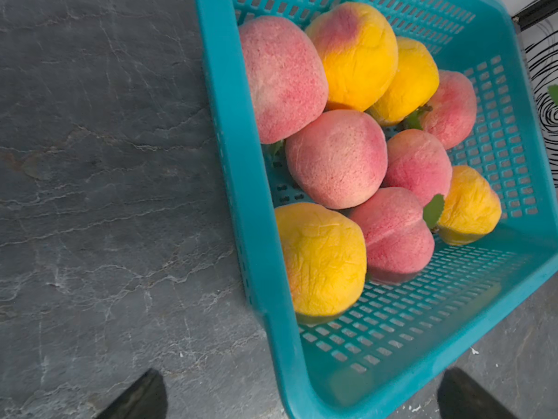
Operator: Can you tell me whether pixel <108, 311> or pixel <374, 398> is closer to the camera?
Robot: Pixel <374, 398>.
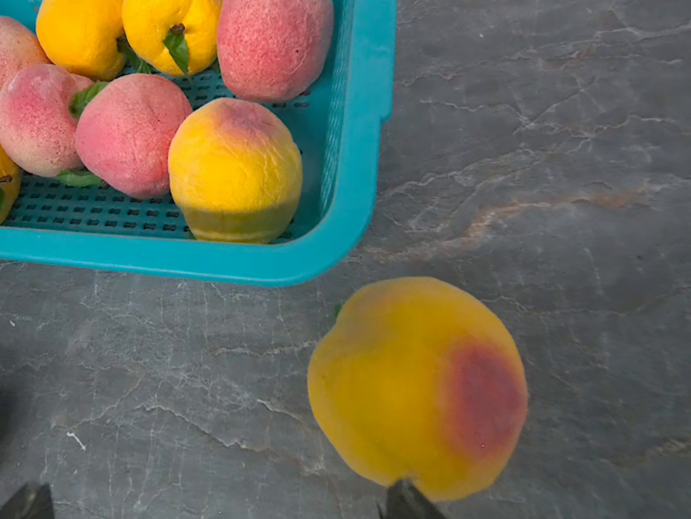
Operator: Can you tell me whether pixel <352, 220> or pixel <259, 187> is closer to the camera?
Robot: Pixel <352, 220>.
